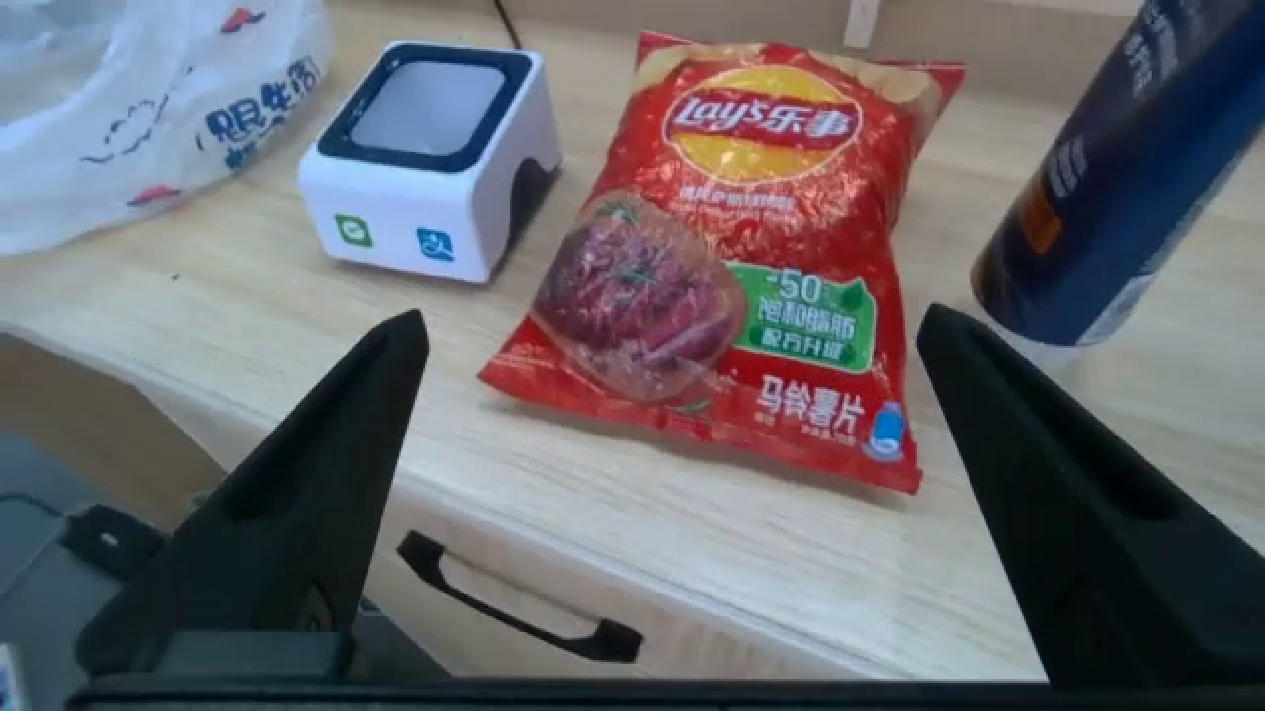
The chip bag seen at x=708, y=332 is how far from the camera? Measure in centimetres. Digits only.
Answer:
23.9
Give me the width of the white box scanner seen at x=427, y=168, please. Measure in centimetres. Digits only.
Answer:
11.5
Depth check: which is nearer the camera, the white box scanner seen at x=427, y=168 or the blue bottle seen at x=1157, y=135?
Answer:
blue bottle
